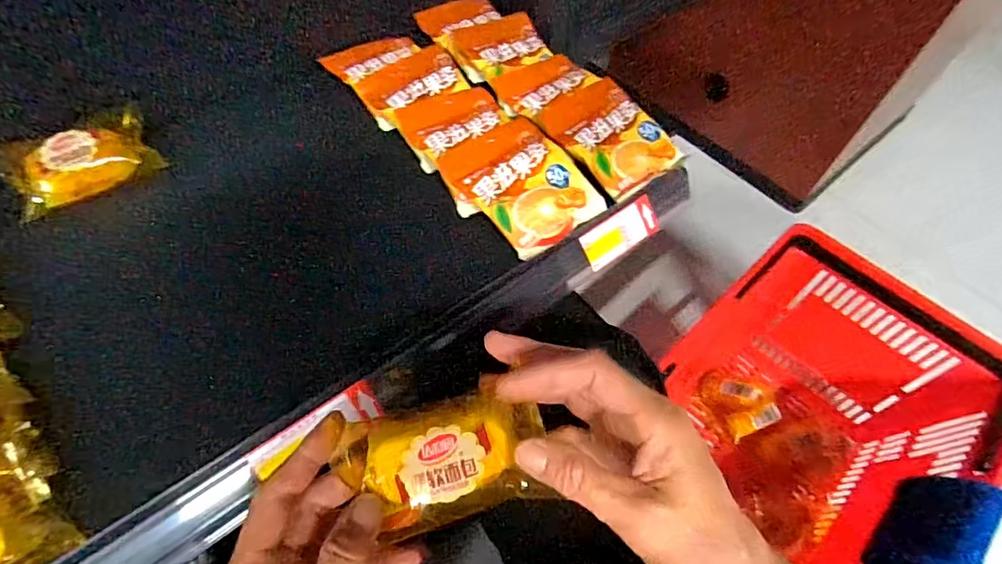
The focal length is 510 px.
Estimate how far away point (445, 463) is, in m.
0.248
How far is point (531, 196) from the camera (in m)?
0.460
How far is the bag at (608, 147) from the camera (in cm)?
51.9
